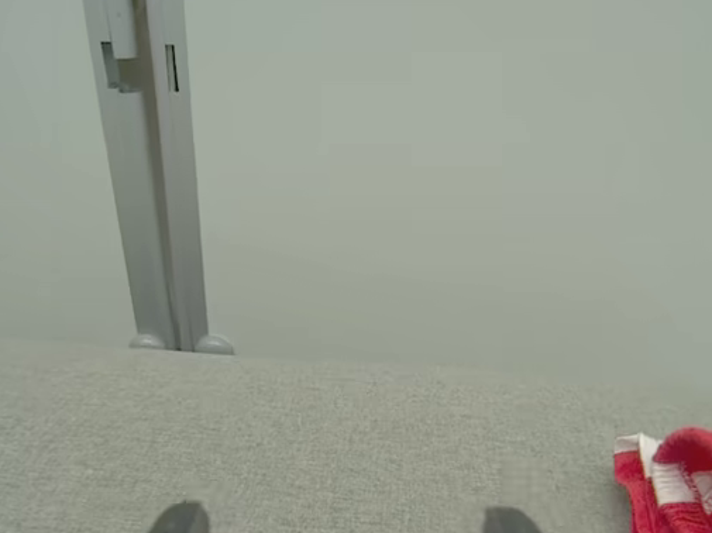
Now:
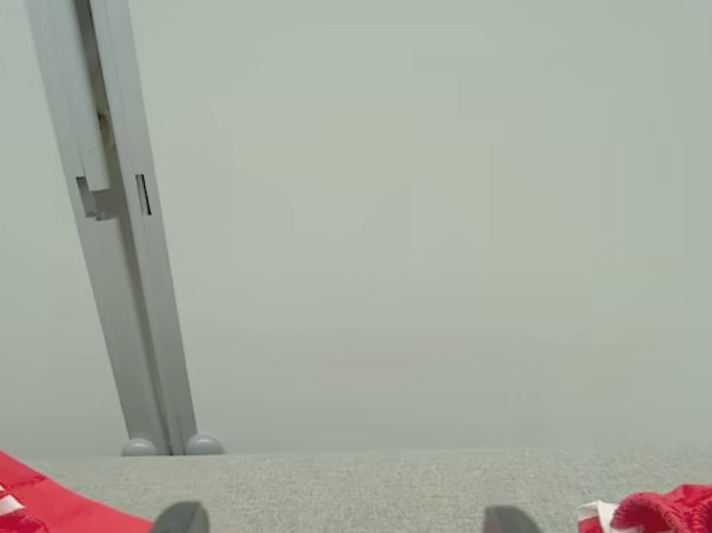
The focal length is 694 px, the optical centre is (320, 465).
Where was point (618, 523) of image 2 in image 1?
[660, 458]
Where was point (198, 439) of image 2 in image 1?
[208, 340]
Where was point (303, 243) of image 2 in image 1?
[338, 138]
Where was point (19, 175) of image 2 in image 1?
[39, 34]
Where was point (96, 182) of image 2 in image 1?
[122, 49]
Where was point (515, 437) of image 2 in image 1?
[534, 368]
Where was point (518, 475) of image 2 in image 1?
[549, 404]
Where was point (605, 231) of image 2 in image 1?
[658, 157]
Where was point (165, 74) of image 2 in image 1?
out of view
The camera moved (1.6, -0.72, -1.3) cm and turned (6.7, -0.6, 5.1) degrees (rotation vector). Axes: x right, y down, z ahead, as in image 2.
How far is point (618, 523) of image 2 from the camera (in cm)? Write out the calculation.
Same point in image 1: (660, 458)
Lens distortion: small
Without the rotation = (660, 458) rotated by (-6.7, 0.6, -5.1) degrees = (672, 509)
Parallax in x = 672 - 618 = 54 px
Pixels from centre = 672 - 320 = 352 px
Depth = (focal length * move right - pixels from centre * move ahead) / parallax = (694 * 1.6 - 352 * (-1.3)) / 54 = (1110.4 - (-457.6)) / 54 = 1568 / 54 = 29.0 cm
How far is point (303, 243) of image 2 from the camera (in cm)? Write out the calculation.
Same point in image 1: (338, 138)
Lens distortion: small
Without the rotation = (338, 138) rotated by (-6.7, 0.6, -5.1) degrees = (320, 232)
Parallax in x = 320 - 303 = 17 px
Pixels from centre = 320 - 320 = 0 px
Depth = (focal length * move right - pixels from centre * move ahead) / parallax = (694 * 1.6 - 0 * (-1.3)) / 17 = (1110.4 - 0) / 17 = 1110.4 / 17 = 65.3 cm
